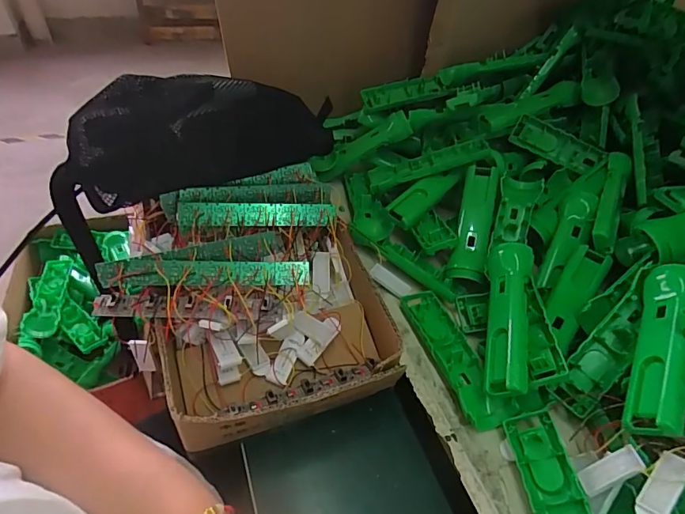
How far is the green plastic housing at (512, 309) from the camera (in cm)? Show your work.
Edges: (510, 242), (504, 394)
Physical size ≈ 15.2 cm
Size in the image = √((510 - 504)² + (394 - 242)²) = 152 px
Focal length ≈ 450 px
Depth = focal length × physical size / size in the image = 450 × 15.2 / 152 = 45.0 cm
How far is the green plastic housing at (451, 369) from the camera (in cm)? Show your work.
Edges: (403, 297), (501, 424)
Physical size ≈ 16.8 cm
Size in the image = √((501 - 403)² + (424 - 297)²) = 160 px
Depth = focal length × physical size / size in the image = 450 × 16.8 / 160 = 47.2 cm
